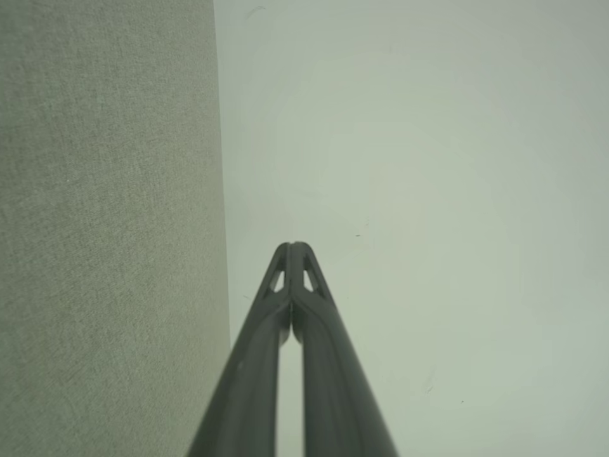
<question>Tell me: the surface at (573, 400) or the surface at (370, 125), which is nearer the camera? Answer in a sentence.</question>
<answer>Between the surface at (573, 400) and the surface at (370, 125), the lens is nearest to the surface at (370, 125).</answer>
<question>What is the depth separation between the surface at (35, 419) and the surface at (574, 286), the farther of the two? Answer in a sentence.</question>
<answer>From the viewpoint, the surface at (574, 286) is farther than the surface at (35, 419) by approximately 501 mm.</answer>
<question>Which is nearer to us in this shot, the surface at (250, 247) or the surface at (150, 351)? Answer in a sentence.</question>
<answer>Of the surface at (250, 247) and the surface at (150, 351), the lower depth value goes to the surface at (150, 351).</answer>
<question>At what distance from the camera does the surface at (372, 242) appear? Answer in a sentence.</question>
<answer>From the lens, the surface at (372, 242) is about 649 mm away.</answer>
